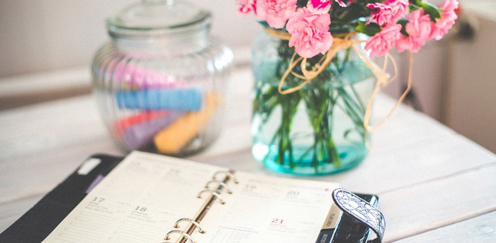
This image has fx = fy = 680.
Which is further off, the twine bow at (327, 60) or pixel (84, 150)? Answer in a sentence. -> Of the twine bow at (327, 60) and pixel (84, 150), the more remote from the camera is pixel (84, 150).
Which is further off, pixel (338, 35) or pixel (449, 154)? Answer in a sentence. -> Of pixel (338, 35) and pixel (449, 154), the more remote from the camera is pixel (449, 154).
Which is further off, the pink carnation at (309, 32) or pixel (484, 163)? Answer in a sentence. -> Of the pink carnation at (309, 32) and pixel (484, 163), the more remote from the camera is pixel (484, 163).
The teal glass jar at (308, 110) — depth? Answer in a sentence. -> The teal glass jar at (308, 110) lies at roughly 66.6 cm from the camera.
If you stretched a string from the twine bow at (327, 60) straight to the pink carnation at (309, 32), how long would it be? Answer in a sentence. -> In the real scene, the twine bow at (327, 60) and the pink carnation at (309, 32) are separated by 5.9 cm, point to point.
